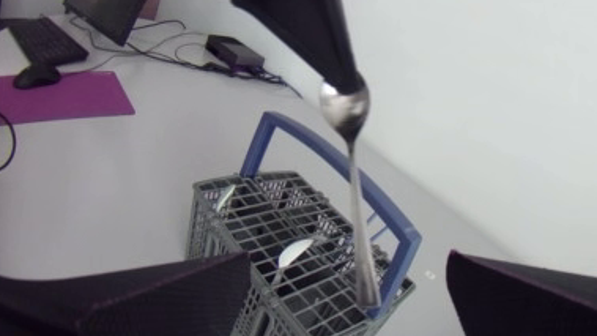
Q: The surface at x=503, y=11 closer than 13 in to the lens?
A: Nope.
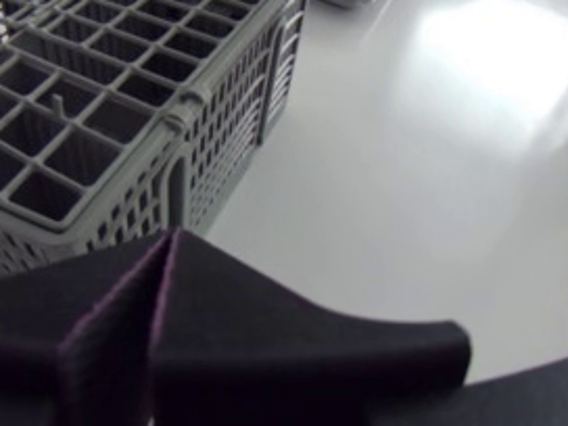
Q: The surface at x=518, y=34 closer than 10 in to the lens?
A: Nope.
